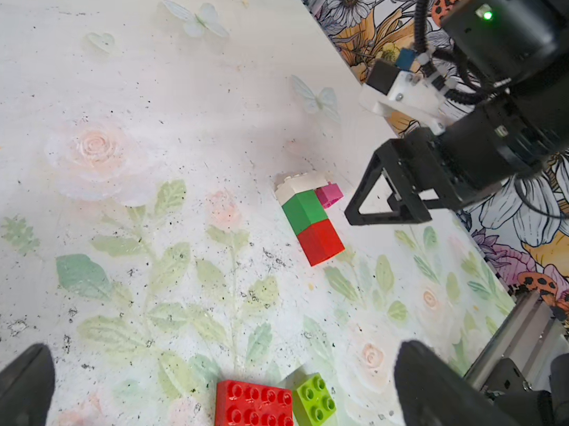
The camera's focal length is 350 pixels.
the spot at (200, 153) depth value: 16.3 in
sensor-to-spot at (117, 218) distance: 12.6 in
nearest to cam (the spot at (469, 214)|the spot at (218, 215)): the spot at (218, 215)
